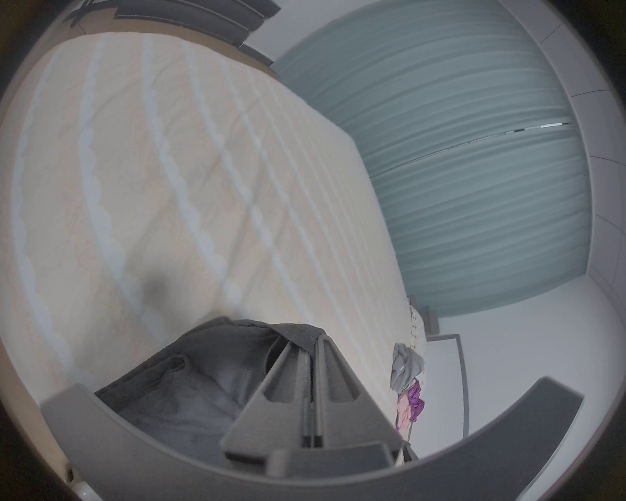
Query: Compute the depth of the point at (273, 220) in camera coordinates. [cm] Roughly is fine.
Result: It's roughly 23 cm from the lens.
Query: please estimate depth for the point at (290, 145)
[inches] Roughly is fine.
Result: It's roughly 13 in from the lens.
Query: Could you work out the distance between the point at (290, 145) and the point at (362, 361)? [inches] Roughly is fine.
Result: 21 in or so.
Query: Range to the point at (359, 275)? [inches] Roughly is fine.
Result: The camera is 18 in from the point at (359, 275).
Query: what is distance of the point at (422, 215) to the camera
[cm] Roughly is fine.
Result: About 131 cm from the camera.
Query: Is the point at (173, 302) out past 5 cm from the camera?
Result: Yep.
